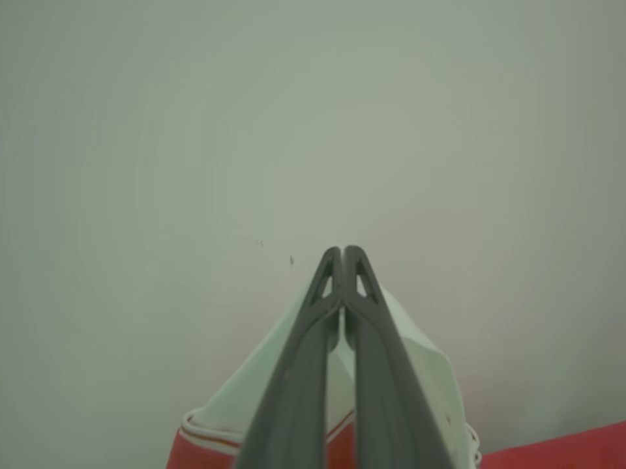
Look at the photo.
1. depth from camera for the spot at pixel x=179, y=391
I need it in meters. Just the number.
0.302
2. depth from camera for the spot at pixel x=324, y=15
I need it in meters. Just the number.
0.272
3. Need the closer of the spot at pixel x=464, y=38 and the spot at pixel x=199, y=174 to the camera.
spot at pixel x=199, y=174
